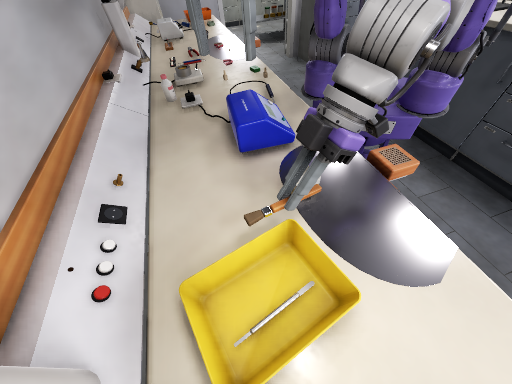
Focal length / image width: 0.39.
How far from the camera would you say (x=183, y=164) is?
0.62m

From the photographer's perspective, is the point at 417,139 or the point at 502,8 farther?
the point at 417,139

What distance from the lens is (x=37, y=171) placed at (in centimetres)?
42.8

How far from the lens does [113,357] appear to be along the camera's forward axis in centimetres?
30.7

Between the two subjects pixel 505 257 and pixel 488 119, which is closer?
pixel 505 257

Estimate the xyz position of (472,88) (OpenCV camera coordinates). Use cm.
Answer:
(153.2, -73.2, 150.3)

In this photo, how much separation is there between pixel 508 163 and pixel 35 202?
2358 mm

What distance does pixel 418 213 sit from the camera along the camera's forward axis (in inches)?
18.36

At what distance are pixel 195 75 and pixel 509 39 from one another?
1.86 metres

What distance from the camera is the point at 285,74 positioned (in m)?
3.19

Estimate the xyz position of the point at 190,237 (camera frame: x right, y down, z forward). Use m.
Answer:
(-0.143, 0.099, 0.463)

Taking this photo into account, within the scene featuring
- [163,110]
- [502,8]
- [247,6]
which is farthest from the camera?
[502,8]

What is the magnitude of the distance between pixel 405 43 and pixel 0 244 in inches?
22.84

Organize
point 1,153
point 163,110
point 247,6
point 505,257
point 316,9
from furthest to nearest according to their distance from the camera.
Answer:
point 505,257 → point 163,110 → point 316,9 → point 1,153 → point 247,6

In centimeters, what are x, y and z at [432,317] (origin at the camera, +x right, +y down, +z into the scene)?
(28.3, 20.1, 34.0)

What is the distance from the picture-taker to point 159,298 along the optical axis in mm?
385

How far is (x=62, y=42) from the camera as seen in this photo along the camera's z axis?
0.68 meters

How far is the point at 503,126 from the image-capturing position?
140.4 cm

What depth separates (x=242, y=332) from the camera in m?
0.34

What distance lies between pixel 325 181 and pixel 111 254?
0.50 metres

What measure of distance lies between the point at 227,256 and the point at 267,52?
444.8 centimetres

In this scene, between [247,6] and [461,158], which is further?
[461,158]

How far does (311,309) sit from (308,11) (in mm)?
3937
